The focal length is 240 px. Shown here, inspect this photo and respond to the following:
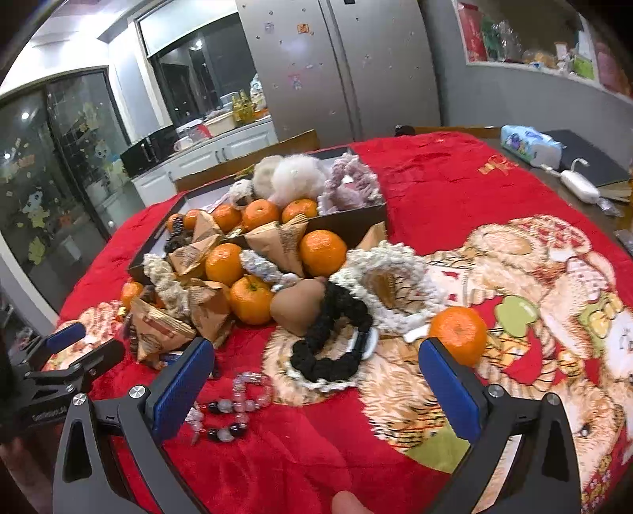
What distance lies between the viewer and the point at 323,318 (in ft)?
0.515

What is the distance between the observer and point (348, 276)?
0.491 ft

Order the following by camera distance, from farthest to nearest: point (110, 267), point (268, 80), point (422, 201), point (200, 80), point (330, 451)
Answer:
1. point (200, 80)
2. point (268, 80)
3. point (110, 267)
4. point (422, 201)
5. point (330, 451)

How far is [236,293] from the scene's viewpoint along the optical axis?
0.178 m

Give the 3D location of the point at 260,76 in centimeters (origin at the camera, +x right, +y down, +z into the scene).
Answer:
(-26.8, -94.1, 89.5)

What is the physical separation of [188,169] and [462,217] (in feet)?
6.174

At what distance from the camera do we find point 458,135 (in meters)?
0.422

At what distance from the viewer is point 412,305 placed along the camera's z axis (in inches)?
6.52

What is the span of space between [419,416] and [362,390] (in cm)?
3.8

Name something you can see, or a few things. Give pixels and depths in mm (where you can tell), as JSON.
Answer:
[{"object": "black scrunchie", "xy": [328, 340], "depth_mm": 162}, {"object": "loose orange", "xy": [457, 332], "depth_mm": 115}, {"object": "pink bead bracelet", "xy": [237, 399]}, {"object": "tissue pack", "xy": [530, 144]}]

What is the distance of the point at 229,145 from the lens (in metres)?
1.492

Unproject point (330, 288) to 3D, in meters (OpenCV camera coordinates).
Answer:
(0.009, 0.012, 0.151)

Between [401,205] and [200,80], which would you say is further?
[200,80]

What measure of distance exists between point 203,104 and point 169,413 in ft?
7.659

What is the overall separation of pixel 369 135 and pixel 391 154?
881 millimetres

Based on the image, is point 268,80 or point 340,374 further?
point 268,80

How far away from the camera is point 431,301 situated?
5.75 inches

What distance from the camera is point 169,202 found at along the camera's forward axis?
53.6 cm
